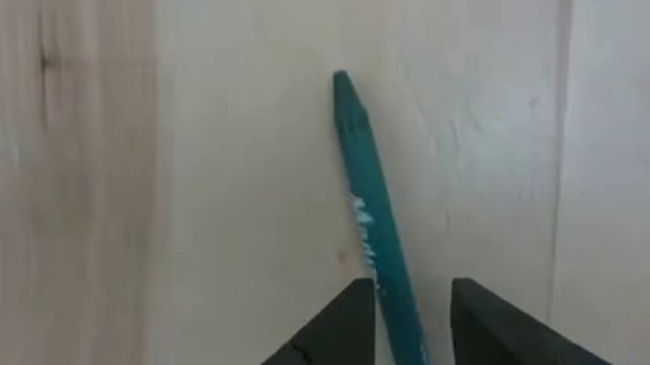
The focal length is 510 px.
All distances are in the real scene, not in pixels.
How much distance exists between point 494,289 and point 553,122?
0.134 feet

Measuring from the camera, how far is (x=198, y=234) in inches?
4.63

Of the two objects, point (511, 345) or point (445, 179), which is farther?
point (445, 179)

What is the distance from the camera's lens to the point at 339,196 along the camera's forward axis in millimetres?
117

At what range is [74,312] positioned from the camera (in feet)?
0.39

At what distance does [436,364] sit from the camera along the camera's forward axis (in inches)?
4.54

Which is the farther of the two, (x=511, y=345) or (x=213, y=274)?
(x=213, y=274)

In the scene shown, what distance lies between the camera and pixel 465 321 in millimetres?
89

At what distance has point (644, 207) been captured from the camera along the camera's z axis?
0.371ft

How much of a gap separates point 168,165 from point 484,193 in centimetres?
7.2

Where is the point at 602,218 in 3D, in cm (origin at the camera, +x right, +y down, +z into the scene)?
(6.5, 0.8, 11.4)

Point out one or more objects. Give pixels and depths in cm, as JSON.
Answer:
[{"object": "green pen", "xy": [373, 224], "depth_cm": 11.3}]

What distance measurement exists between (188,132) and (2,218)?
0.153 feet

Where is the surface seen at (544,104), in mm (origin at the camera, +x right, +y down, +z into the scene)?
(51, -18, 115)

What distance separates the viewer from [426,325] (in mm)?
115

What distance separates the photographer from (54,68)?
12.3cm

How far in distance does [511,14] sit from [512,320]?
7.1cm
